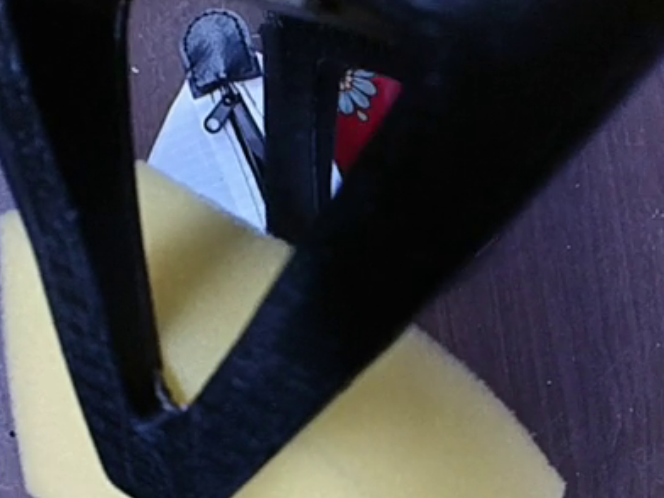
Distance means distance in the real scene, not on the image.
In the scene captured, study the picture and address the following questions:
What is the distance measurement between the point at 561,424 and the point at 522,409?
0.126 feet

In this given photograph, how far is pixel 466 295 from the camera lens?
366mm

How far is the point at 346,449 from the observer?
5.9 cm

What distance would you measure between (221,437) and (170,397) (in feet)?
0.035

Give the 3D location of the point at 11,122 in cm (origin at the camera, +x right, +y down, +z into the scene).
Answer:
(-3.0, -1.2, 4.7)

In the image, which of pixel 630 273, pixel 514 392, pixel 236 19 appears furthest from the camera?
pixel 630 273

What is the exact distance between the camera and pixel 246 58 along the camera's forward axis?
0.238 metres

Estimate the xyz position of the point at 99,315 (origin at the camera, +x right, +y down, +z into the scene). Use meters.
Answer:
(-0.024, 0.007, 0.056)

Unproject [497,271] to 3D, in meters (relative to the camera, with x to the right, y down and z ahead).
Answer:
(0.111, 0.015, 0.375)

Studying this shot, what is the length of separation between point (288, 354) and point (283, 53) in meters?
0.079

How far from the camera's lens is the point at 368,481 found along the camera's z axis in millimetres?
58

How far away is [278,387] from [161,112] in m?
0.308

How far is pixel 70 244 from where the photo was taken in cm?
5.3

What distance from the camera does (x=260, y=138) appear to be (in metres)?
0.245

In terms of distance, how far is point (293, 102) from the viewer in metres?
0.111

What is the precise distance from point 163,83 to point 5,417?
0.215 m

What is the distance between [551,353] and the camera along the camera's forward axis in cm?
38.0

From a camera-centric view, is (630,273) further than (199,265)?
Yes

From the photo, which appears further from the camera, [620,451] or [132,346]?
[620,451]

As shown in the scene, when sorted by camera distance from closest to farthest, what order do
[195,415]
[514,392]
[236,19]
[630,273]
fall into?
[195,415] < [236,19] < [514,392] < [630,273]

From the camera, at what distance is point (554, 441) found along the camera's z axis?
0.372m

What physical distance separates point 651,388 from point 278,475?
44.5 centimetres
